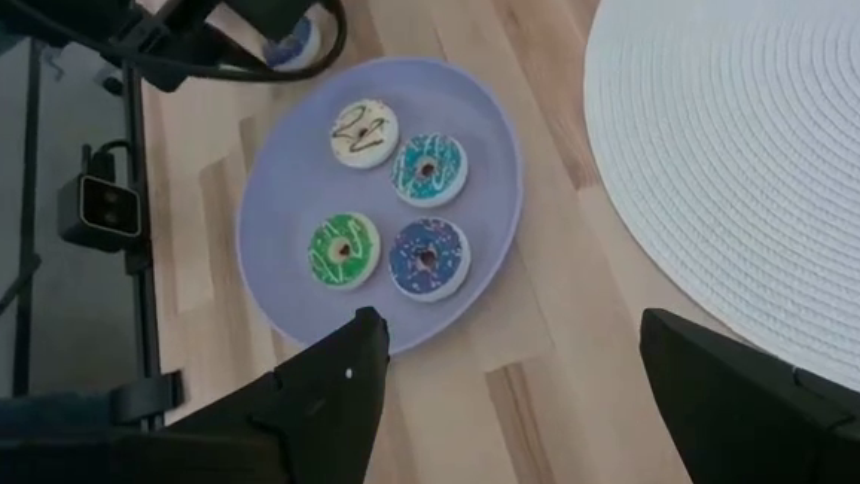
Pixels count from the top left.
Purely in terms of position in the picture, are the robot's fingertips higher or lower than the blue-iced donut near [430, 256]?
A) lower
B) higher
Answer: A
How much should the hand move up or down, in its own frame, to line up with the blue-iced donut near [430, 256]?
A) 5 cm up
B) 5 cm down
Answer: B
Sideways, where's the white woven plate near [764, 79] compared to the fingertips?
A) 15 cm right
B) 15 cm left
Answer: A
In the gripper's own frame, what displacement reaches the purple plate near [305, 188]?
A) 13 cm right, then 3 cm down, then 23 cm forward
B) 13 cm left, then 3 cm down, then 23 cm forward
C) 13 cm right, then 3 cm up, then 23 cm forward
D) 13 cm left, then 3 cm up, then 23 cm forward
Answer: B
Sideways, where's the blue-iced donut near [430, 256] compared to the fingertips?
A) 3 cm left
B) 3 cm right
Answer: A
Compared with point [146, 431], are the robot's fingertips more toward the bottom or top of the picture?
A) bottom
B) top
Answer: B
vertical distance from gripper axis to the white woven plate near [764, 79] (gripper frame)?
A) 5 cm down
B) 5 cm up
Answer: B
